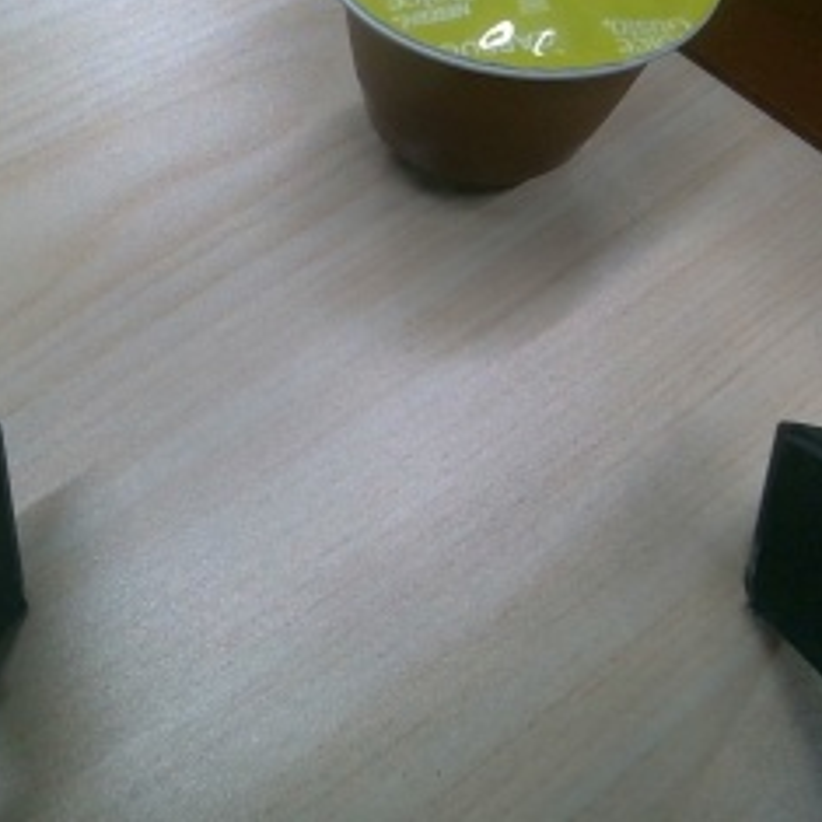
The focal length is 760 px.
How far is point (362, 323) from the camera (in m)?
0.12
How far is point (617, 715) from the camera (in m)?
0.10
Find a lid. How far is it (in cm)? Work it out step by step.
Pixel: (533, 29)
Edges: (379, 29), (697, 29)
Apparent size = 697 - 379 = 318 px
True size ≈ 3.9 cm
Distance = focal length × true size / apparent size = 760 × 3.9 / 318 = 9.3 cm
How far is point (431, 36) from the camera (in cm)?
9.3
